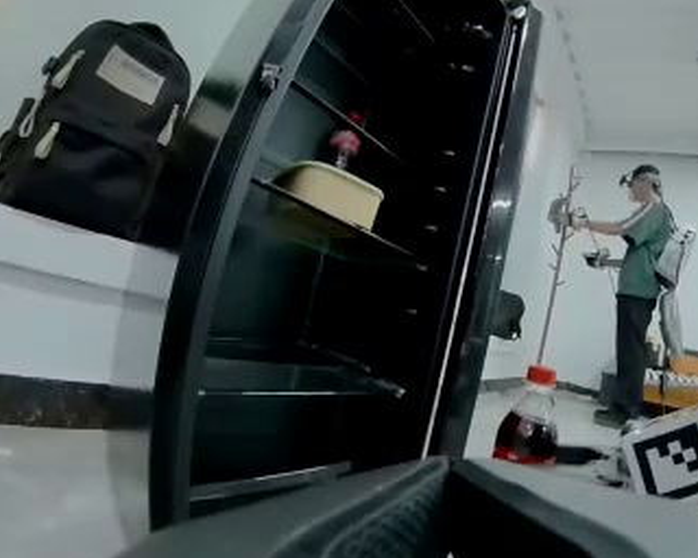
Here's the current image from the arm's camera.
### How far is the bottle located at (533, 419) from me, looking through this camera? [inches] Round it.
Roughly 10 inches.

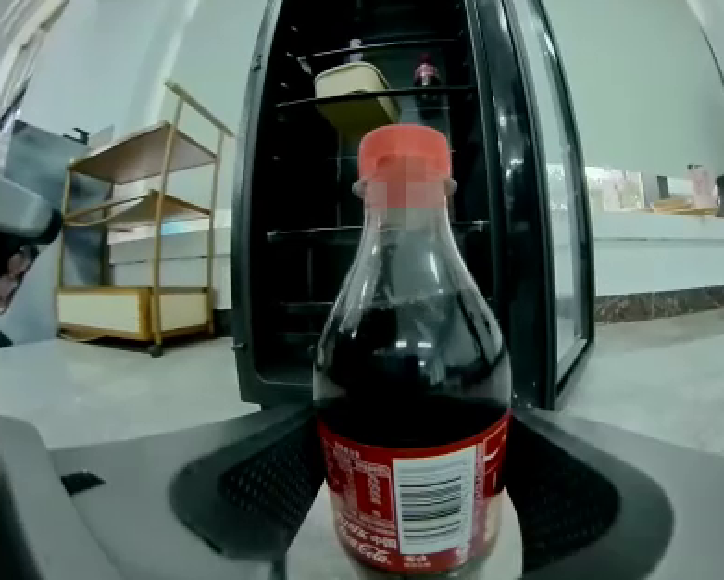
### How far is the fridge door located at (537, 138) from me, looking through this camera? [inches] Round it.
Roughly 9 inches.

